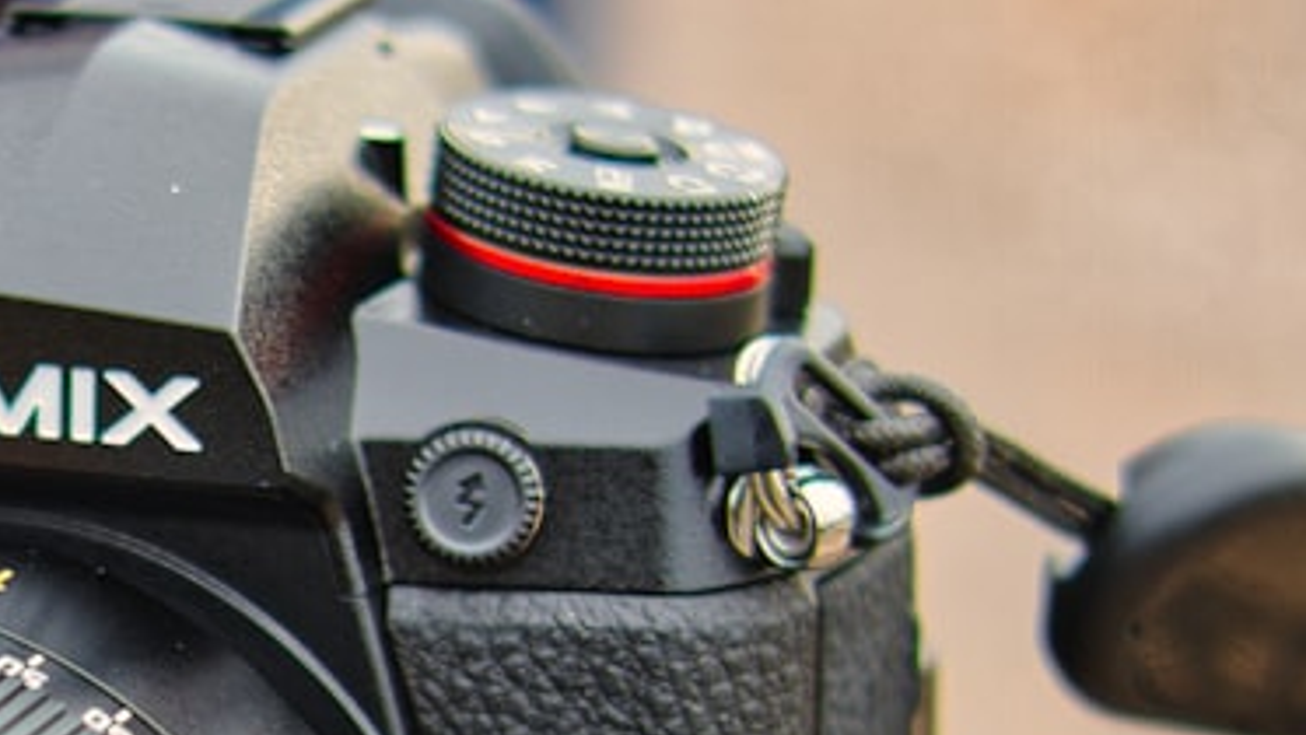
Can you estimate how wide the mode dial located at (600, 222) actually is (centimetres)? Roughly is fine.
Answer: 2 centimetres
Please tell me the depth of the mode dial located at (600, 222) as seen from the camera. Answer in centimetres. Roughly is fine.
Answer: 38 centimetres
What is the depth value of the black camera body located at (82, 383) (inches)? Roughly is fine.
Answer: 15 inches
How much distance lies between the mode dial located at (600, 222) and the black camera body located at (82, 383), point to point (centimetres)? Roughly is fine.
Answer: 3 centimetres
